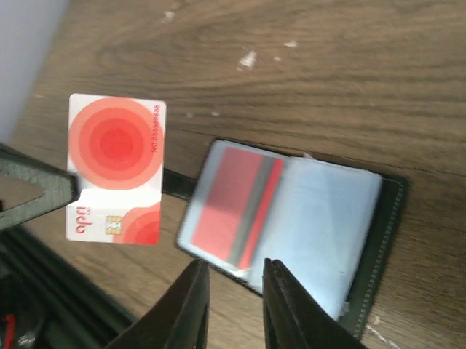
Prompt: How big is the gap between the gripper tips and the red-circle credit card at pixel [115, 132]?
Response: Approximately 4.4 inches

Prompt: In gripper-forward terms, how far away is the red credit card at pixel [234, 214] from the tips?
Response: Approximately 4.4 inches

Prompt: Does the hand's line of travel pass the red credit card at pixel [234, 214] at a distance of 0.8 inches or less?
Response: No

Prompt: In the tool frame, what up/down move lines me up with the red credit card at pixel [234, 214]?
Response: 1.9 inches down

